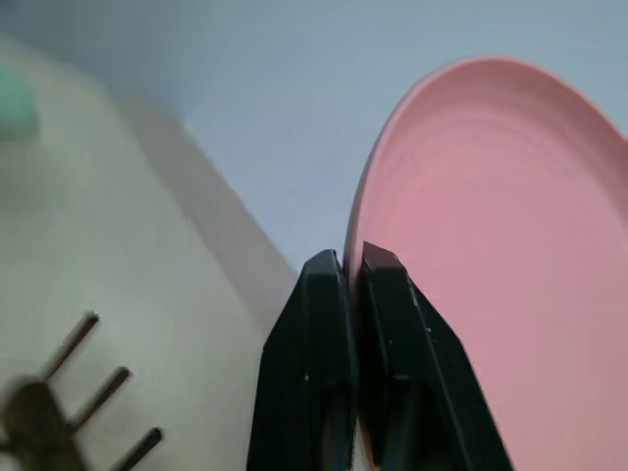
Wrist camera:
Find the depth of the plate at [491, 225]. 14.7 centimeters
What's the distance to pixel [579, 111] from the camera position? 16.5 centimeters
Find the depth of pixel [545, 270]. 15.5 centimeters
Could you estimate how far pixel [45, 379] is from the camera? 25.8 centimeters
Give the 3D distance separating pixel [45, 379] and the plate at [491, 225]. 28.9 centimeters
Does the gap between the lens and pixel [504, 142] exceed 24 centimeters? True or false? false
